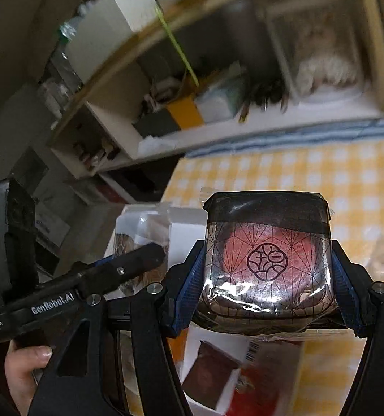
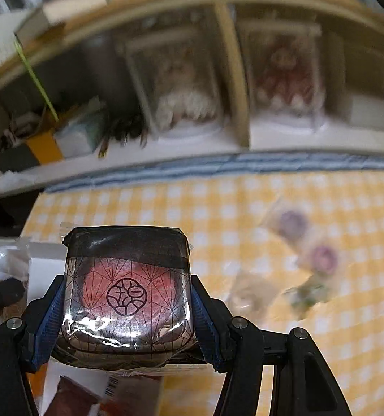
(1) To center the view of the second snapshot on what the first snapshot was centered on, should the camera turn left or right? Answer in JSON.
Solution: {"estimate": "left"}
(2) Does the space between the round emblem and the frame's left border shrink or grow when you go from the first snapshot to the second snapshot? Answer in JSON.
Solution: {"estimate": "shrink"}
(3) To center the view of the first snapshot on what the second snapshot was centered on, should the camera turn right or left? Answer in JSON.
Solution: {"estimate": "right"}
